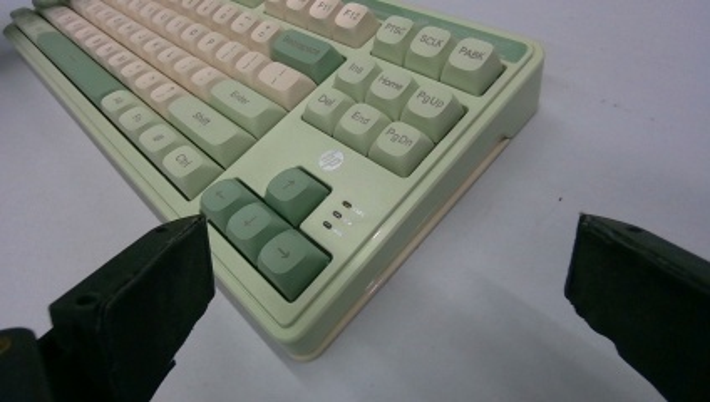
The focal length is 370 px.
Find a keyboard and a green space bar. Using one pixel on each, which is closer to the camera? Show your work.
Keyboard: at (307, 119), depth ≈ 15.3 cm
Green space bar: at (82, 71), depth ≈ 21.0 cm
Comparison: 15.3 < 21.0
Closer to the camera: keyboard
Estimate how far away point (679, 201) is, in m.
0.13
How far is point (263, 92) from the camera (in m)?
0.17
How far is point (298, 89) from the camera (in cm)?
16.0
